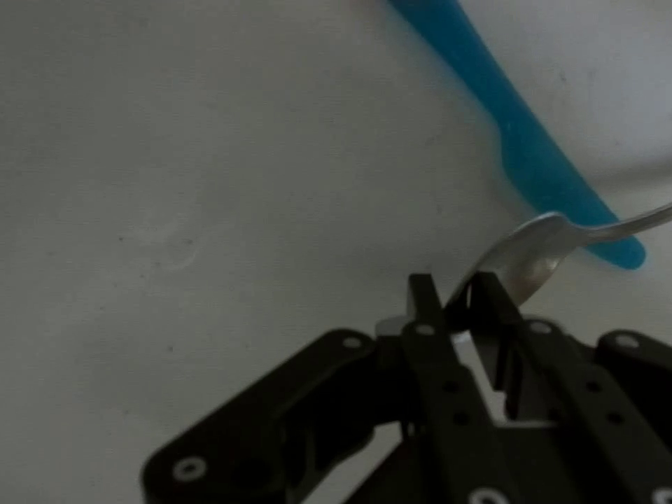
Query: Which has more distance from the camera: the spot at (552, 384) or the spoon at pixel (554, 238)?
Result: Looks like the spoon at pixel (554, 238).
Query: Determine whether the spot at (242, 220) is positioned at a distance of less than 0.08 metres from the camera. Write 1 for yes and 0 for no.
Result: 0
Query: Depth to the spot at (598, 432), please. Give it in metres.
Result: Close to 0.083 metres.
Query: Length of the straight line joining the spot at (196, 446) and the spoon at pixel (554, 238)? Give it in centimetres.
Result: They're about 15.1 centimetres apart.
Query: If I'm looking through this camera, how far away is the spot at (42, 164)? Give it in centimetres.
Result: About 18.4 centimetres from the camera.
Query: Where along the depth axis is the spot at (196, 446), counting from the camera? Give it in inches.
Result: I'd estimate 3.5 inches.
